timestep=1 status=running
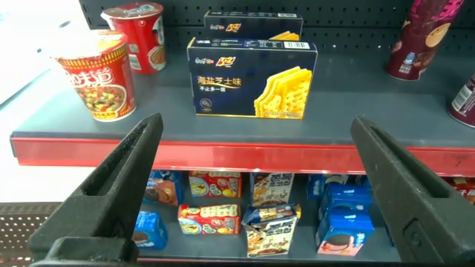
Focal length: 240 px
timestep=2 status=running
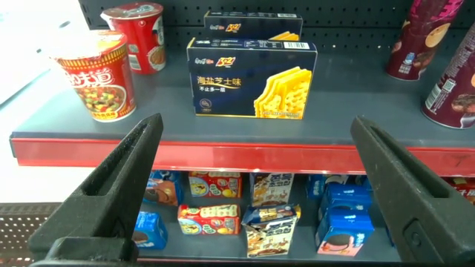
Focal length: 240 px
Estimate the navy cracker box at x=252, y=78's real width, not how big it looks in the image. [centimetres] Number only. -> 10.1
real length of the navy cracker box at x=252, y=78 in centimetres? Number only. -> 15.2
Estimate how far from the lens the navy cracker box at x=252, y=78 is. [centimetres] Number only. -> 30.4
